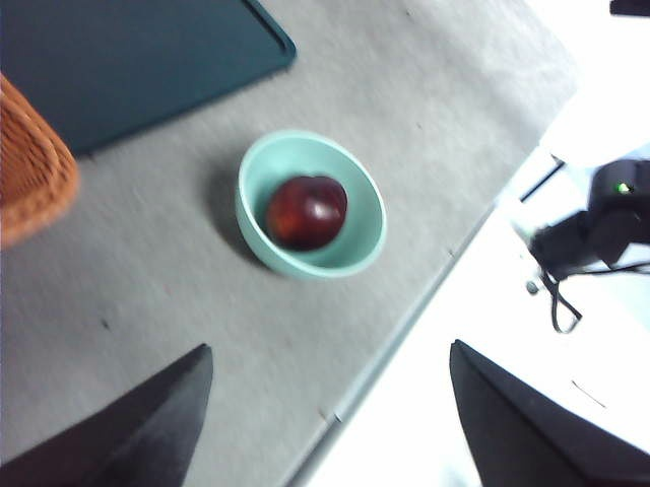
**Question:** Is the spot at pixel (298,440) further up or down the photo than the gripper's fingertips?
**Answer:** In the photo, the spot at pixel (298,440) appears further down.

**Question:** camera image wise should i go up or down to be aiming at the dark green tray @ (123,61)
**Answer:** Up.

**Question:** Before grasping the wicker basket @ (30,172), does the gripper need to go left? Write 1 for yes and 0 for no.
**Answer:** 1

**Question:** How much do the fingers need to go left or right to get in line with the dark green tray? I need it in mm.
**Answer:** About 167 millimeters to the left, I think.

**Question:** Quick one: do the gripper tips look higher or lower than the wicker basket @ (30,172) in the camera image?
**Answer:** In the camera image, the gripper tips appear lower than the wicker basket @ (30,172).

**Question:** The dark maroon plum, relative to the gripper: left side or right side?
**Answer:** Left, judging by the image.

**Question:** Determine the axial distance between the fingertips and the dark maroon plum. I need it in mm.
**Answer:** Approximately 218 millimeters.

